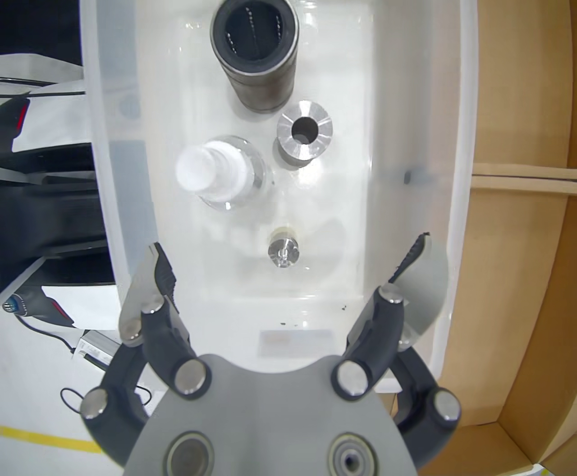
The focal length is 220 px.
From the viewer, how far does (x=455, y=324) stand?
22.6 centimetres

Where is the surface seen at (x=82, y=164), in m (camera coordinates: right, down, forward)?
(-0.494, -0.160, 0.514)

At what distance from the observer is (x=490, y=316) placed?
223mm

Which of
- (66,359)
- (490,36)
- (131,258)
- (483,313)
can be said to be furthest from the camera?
(66,359)

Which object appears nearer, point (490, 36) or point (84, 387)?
point (490, 36)

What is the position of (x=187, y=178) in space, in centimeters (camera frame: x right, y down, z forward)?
(-3.1, -1.6, 6.9)

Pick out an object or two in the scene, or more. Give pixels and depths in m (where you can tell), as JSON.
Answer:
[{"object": "dark cylindrical bushing", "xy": [254, 53], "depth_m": 0.152}, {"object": "clear plastic bin", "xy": [455, 189]}, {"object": "white cap", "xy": [216, 174], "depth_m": 0.072}, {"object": "cardboard box wall", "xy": [519, 225]}, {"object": "silver slotted collet", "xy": [303, 135], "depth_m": 0.158}, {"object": "small silver stud", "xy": [282, 252], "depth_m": 0.176}]

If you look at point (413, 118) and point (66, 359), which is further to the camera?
point (66, 359)

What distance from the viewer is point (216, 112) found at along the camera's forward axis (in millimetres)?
193

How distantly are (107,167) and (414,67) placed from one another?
19.1 centimetres

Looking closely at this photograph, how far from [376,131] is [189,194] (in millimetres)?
182

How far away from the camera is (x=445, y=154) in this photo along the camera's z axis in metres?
0.110

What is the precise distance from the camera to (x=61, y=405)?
914 millimetres

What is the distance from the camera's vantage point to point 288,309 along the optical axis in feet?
0.732

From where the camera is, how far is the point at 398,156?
0.157 metres

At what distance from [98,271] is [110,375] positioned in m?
0.597

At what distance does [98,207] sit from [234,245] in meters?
0.507

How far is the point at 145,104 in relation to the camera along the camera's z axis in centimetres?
19.1
